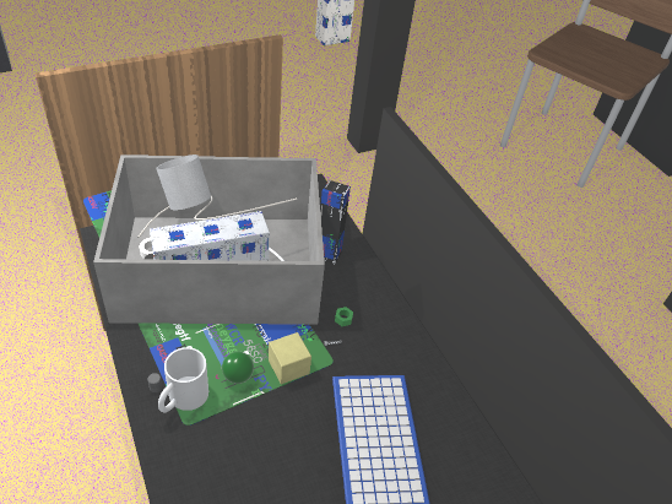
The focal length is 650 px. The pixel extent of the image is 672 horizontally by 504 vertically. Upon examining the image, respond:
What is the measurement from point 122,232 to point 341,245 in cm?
45.3

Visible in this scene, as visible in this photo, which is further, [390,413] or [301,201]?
[301,201]

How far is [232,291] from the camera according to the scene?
1.182 meters

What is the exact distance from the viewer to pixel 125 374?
115.2 centimetres

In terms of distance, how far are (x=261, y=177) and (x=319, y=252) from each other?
0.284 meters

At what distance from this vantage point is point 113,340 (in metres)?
1.200

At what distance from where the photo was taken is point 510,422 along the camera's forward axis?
4.541ft

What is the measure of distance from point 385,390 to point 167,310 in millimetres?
427

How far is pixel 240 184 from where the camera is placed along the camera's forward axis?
4.525 feet

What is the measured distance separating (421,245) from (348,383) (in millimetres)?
485

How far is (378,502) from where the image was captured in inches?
40.26

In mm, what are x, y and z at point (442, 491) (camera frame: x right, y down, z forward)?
(169, 383, 1064)

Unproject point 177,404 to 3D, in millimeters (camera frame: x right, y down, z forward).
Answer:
(-271, 260, 1104)

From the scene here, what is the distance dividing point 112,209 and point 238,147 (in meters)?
0.668

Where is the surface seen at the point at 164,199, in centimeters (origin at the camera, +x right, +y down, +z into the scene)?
(-37.0, -11.4, 139.2)

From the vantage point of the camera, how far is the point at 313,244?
4.253ft

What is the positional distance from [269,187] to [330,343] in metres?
0.372

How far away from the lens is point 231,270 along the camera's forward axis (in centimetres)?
114.1

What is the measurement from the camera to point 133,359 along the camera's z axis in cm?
117.5
